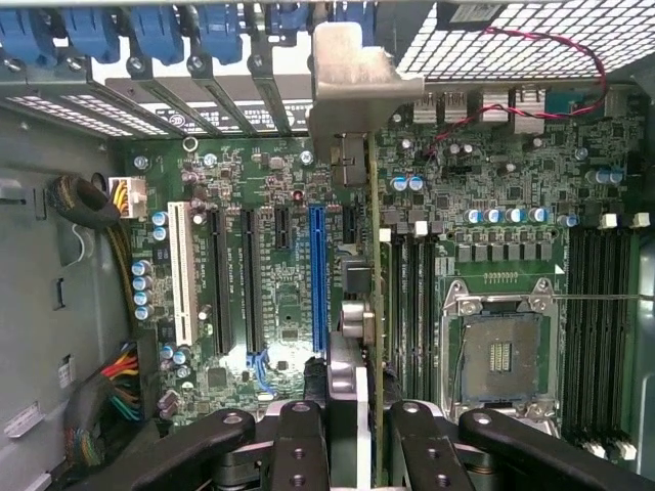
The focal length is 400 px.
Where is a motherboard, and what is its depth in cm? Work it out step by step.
Position in the image: (247, 239)
Endpoints: (137, 290), (626, 270)
Size in the image = √((626 − 137)² + (290 − 270)²) = 489 px
Real size ≈ 30.3 cm
Depth = focal length × real size / size in the image = 400 × 30.3 / 489 = 24.8 cm
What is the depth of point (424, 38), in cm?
15.4
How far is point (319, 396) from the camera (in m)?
0.120
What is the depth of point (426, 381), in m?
0.259
